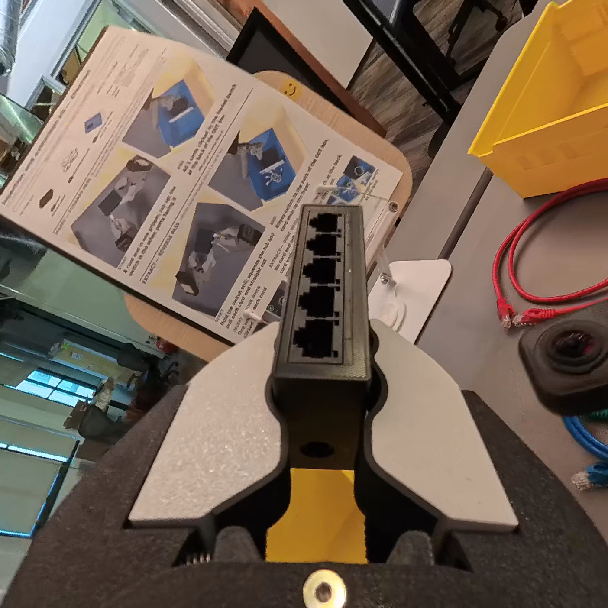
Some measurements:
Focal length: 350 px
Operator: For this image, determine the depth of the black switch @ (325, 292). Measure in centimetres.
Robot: 10.4
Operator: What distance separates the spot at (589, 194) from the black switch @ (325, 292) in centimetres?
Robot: 42.8
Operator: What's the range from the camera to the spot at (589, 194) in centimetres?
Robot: 37.9
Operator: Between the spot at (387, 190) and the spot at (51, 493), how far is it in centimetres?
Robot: 509.2
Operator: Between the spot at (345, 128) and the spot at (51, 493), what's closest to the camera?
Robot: spot at (345, 128)
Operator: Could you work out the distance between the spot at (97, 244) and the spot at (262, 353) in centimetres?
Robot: 39.6
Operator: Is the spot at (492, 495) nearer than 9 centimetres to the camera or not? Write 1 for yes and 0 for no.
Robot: 1
